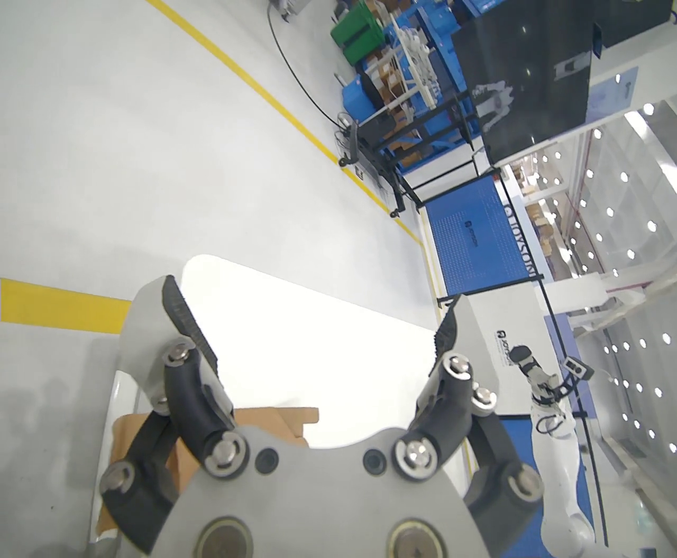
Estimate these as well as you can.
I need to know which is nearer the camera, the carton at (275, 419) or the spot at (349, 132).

the carton at (275, 419)

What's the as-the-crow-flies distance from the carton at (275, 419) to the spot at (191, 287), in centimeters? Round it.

17 centimeters

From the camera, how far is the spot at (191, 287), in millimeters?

260 millimeters

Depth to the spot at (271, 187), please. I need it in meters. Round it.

1.37 meters

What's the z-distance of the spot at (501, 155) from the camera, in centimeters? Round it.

222 centimeters

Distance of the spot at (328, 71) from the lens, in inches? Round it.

102 inches

